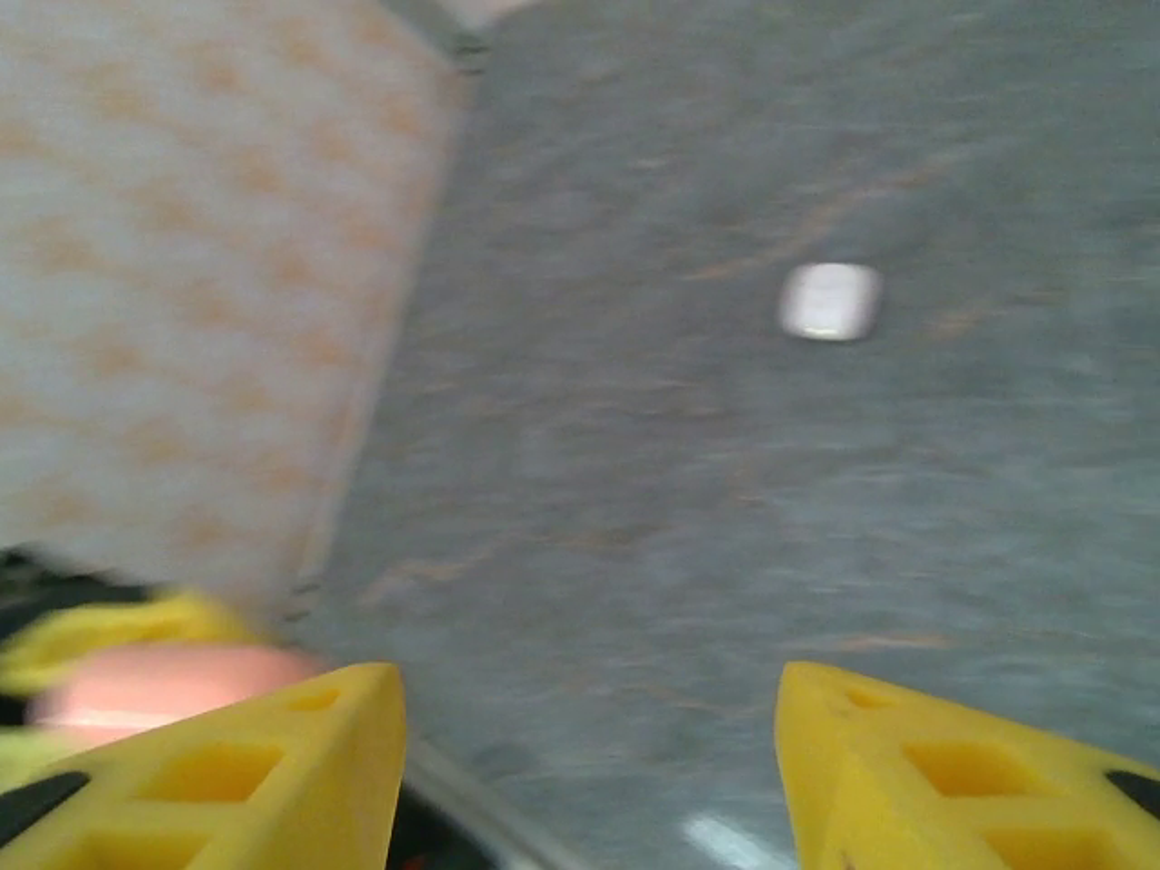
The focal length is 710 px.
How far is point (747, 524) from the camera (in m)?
0.429
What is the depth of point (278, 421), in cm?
75.9
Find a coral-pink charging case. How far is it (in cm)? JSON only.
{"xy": [131, 689], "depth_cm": 13.9}
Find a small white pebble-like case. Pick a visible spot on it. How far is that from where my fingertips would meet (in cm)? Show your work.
Where the fingertips would meet: at (590, 695), depth ≈ 9.3 cm
Small white pebble-like case: at (831, 298), depth ≈ 41.1 cm
Forward = object depth − fingertip depth = 41.1 − 9.3 = 31.8 cm
Right of the fingertips ≈ 14.1 cm
Down from the fingertips ≈ -11.1 cm
Total distance = √(forward² + right² + down²) = √(31.8² + 14.1² + (-11.1)²) = 36.5 cm
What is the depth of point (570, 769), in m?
0.464
